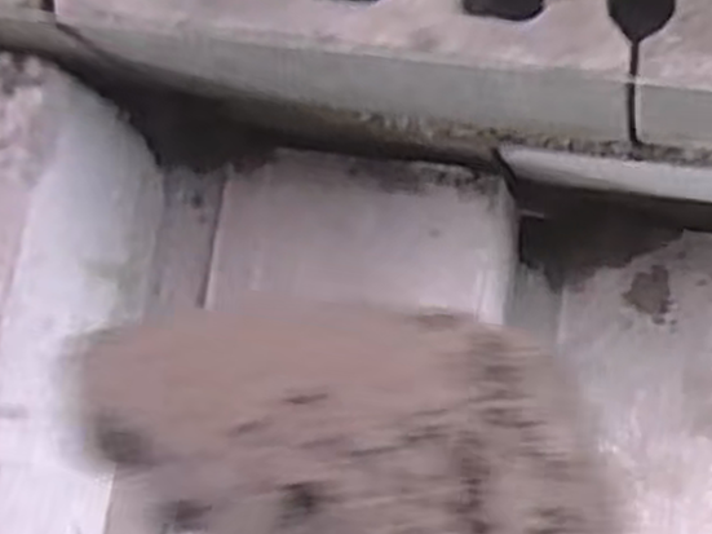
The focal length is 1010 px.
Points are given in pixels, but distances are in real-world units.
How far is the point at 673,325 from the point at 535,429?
78.0cm

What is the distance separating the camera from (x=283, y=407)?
373 mm

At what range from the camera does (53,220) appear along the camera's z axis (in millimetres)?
907

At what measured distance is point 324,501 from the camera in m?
0.348

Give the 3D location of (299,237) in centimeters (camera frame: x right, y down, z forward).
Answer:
(-4.4, -2.7, 101.4)

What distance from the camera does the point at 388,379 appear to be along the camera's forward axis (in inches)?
14.48

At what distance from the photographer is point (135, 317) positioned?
102.7 centimetres

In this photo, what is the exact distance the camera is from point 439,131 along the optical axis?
92.8 centimetres

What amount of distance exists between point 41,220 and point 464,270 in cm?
34.2

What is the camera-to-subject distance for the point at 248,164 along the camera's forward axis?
102.8 centimetres

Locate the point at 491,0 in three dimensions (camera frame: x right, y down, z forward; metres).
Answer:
(0.107, -0.207, 0.798)

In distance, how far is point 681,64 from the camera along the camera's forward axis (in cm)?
67.4

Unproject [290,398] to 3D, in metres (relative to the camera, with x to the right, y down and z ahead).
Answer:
(-0.019, 0.046, 0.375)

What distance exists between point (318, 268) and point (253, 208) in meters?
0.081

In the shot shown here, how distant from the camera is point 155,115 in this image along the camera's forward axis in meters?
0.991
